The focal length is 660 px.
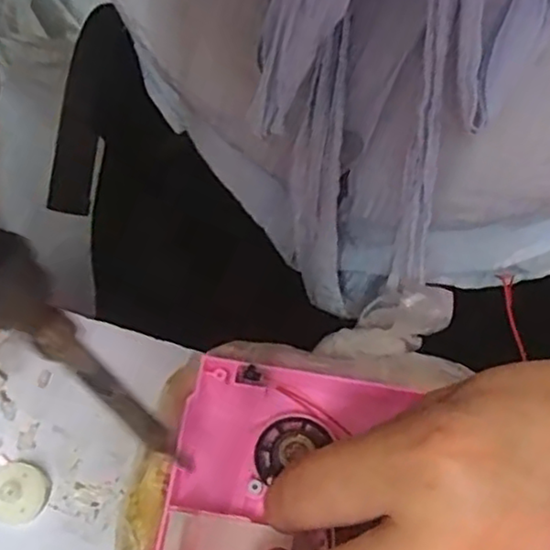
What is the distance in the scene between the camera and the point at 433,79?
0.703ft

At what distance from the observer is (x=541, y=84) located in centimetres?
22.4

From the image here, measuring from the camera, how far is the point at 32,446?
257 millimetres

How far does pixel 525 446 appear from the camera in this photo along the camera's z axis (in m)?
0.155

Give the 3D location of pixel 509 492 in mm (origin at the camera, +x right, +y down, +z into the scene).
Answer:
(54, 50, 148)

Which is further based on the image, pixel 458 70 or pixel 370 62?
pixel 370 62

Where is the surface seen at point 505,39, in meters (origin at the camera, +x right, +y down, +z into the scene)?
(0.071, -0.071, 0.218)

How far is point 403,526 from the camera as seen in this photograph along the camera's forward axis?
5.93 inches

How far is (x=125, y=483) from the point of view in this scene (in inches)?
9.92

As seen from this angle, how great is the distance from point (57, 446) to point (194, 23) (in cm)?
16.6

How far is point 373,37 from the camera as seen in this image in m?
0.233

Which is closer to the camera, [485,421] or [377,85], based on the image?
[485,421]

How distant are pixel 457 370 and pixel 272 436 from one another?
3.20 inches

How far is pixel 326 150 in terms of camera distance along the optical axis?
10.06 inches

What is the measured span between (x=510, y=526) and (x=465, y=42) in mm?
137

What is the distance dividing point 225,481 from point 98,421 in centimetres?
6.9

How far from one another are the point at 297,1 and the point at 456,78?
5.3cm

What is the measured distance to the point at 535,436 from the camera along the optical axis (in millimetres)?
157

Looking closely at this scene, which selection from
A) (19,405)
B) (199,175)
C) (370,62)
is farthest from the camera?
(199,175)

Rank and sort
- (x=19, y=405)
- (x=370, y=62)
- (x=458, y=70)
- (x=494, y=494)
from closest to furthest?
(x=494, y=494)
(x=458, y=70)
(x=370, y=62)
(x=19, y=405)

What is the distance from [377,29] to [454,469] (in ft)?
0.486

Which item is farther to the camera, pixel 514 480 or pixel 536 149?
pixel 536 149

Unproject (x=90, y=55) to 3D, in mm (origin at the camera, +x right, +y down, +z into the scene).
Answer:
(-109, -127, 415)
